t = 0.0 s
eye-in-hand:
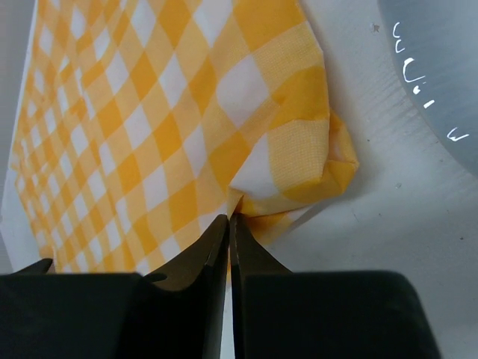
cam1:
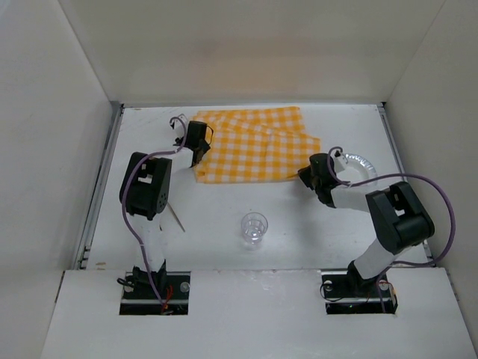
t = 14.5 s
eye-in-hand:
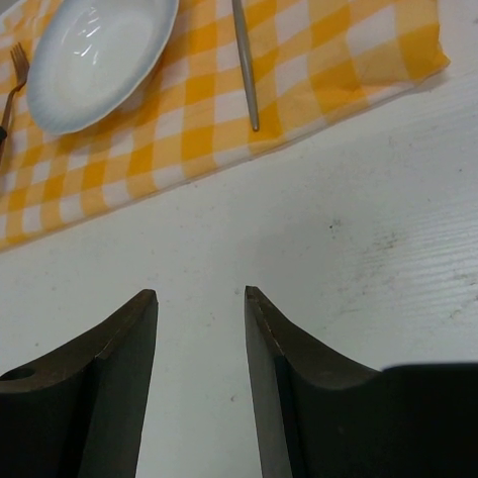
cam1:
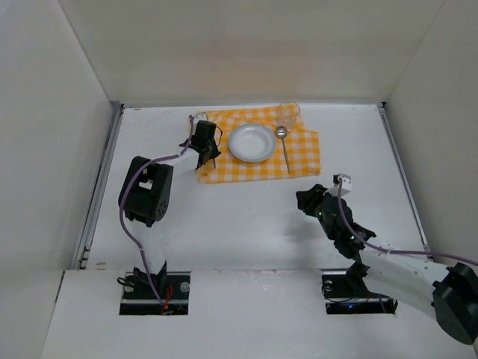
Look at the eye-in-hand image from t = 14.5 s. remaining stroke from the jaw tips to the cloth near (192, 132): 16.6 centimeters
